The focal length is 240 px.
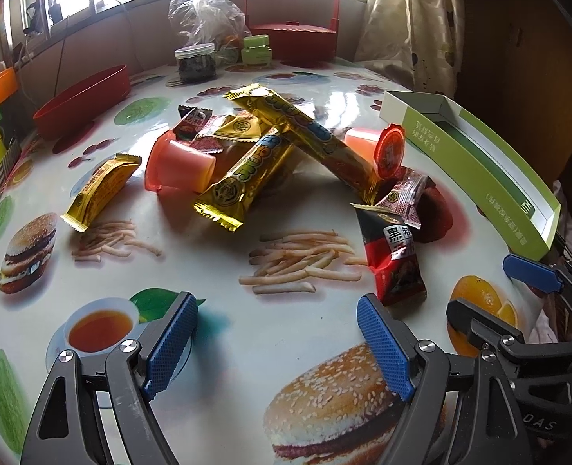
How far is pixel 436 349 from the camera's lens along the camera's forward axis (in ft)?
0.221

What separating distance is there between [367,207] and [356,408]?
0.109 metres

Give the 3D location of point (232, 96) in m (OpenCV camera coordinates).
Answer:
(-0.038, -0.100, 0.154)

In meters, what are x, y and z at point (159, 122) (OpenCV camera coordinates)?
(-0.148, -0.131, 0.235)

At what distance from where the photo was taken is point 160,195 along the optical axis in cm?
16.3

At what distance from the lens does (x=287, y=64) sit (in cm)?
39.3

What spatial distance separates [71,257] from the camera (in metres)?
0.125

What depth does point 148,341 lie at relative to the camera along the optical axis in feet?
0.232

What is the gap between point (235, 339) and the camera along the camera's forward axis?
10.8cm

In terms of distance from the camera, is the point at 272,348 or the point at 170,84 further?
the point at 170,84

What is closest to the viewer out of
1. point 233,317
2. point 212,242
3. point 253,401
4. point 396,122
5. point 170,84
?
point 253,401

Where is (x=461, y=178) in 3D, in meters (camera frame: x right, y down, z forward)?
(0.171, -0.052, 0.183)

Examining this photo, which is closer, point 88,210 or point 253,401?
point 253,401

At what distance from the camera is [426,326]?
0.114m

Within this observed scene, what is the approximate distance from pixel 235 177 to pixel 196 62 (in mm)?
323

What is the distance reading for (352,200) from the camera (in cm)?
16.8

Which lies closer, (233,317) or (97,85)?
(233,317)

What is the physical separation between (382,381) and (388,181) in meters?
0.143

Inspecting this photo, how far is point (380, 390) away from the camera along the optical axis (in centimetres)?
9.4

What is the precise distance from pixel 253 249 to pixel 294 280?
0.030m

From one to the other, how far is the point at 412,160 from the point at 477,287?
13.5cm

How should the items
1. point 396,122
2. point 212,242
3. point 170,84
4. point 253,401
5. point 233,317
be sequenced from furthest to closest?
1. point 170,84
2. point 396,122
3. point 212,242
4. point 233,317
5. point 253,401

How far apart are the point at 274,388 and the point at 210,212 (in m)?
0.102
